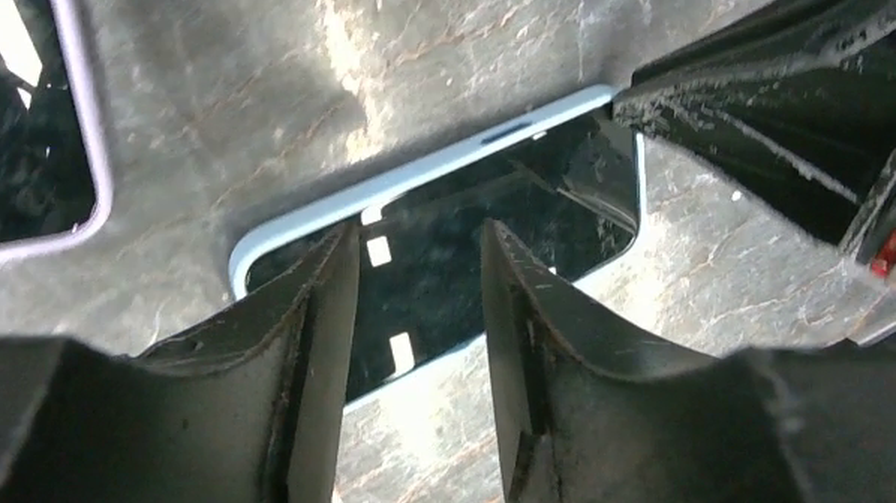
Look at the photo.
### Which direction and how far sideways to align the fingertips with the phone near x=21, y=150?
9.0 centimeters left.

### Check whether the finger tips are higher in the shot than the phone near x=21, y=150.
No.

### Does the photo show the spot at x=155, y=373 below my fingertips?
Yes.

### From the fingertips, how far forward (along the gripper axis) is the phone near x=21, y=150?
About 0.6 centimeters.

